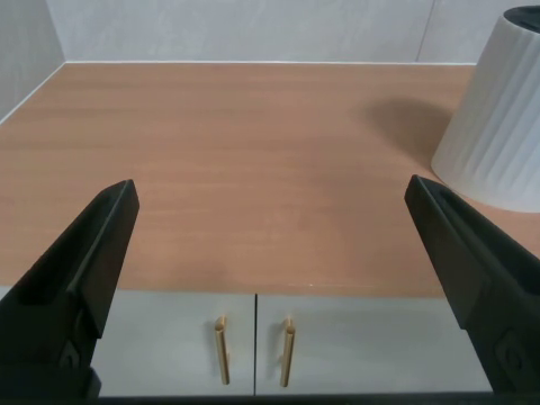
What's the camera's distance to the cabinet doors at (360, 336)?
43 centimeters
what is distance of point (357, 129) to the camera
61 centimeters
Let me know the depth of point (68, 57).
81 centimeters
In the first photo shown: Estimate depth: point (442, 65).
83 centimeters
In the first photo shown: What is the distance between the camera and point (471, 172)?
47 centimeters
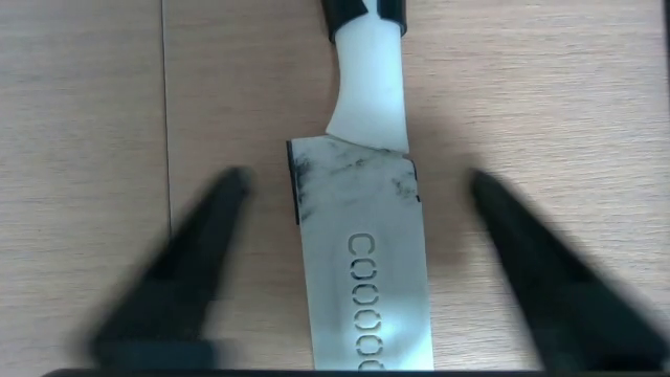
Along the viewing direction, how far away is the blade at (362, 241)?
13 centimeters
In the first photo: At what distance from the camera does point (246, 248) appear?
41 centimeters
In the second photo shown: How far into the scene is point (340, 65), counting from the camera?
14 centimeters
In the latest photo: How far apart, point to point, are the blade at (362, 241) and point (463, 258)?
5 centimeters
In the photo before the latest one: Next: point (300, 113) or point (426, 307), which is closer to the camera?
point (426, 307)
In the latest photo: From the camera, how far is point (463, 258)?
14 centimeters
